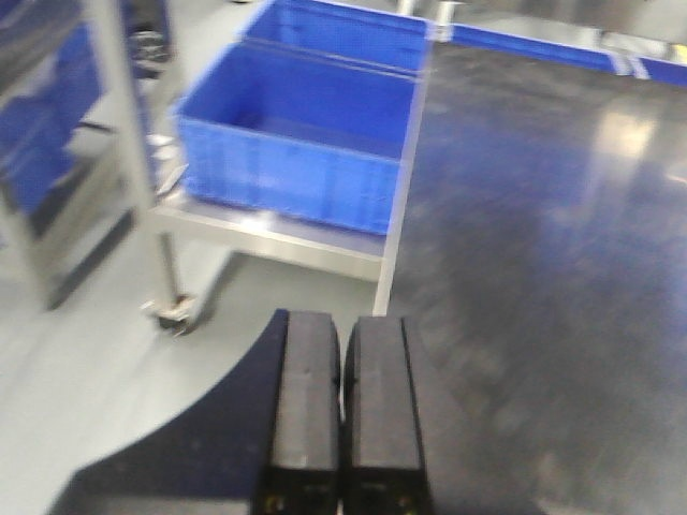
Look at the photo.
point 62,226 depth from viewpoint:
130 centimeters
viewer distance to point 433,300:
31 centimeters
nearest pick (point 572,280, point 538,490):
point 538,490
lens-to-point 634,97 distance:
54 centimeters
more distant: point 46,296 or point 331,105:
point 46,296
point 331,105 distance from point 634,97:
67 centimeters
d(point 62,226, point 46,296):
17 centimeters
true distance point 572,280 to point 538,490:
15 centimeters
